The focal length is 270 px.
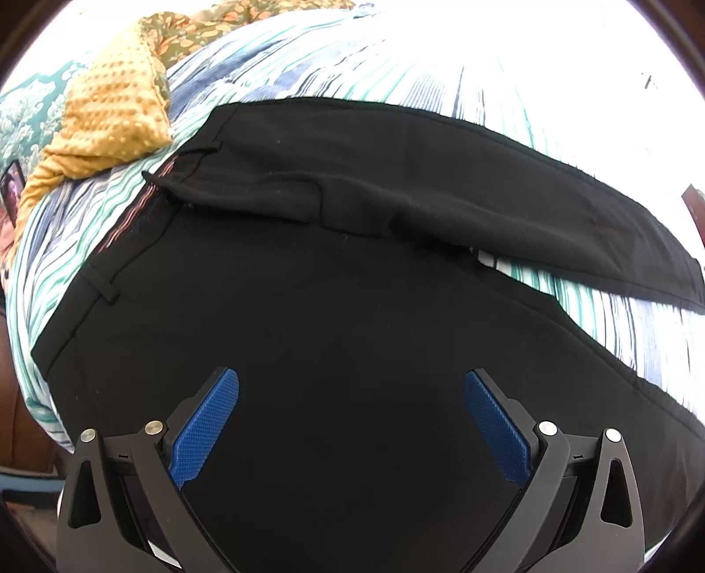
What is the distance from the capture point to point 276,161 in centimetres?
18.4

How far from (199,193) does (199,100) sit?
263 mm

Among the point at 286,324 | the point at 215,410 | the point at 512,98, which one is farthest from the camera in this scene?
the point at 512,98

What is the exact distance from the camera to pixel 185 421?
0.068 meters

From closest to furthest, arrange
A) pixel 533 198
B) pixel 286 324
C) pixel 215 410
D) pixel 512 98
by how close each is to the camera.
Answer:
pixel 215 410
pixel 286 324
pixel 533 198
pixel 512 98

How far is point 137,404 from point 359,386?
0.120 m

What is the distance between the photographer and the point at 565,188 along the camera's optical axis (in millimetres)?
199

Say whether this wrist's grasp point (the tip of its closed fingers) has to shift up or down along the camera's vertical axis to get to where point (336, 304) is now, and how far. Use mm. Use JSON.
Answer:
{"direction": "up", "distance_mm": 29}

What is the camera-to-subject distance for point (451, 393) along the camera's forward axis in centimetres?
11.7

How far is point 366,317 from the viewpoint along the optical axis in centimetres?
13.5

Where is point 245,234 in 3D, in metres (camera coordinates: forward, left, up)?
(0.157, 0.062, 0.035)

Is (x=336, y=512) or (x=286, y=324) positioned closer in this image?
(x=336, y=512)

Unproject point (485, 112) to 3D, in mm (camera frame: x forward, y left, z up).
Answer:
(261, -177, 230)

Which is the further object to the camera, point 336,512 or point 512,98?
point 512,98

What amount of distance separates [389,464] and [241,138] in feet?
0.858

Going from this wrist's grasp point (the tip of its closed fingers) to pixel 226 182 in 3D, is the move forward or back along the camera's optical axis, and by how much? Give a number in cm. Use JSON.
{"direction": "forward", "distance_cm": 4.3}

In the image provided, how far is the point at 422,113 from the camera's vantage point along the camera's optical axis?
0.236 metres

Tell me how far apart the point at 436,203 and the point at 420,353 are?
0.308ft

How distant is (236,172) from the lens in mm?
181

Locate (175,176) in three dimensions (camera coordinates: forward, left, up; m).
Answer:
(0.179, 0.143, 0.096)

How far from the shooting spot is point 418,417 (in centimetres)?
11.2

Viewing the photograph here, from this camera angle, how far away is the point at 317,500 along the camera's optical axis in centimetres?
9.3

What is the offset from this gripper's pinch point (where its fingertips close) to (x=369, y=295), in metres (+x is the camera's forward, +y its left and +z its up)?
(0.010, -0.011, 0.033)

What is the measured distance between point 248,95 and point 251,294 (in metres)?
0.297

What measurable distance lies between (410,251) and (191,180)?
0.172 m

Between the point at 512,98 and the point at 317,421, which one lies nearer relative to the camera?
the point at 317,421

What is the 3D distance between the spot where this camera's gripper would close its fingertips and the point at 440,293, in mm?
62
